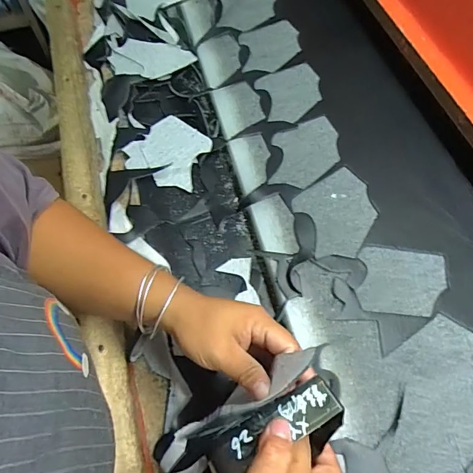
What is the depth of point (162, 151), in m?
0.575
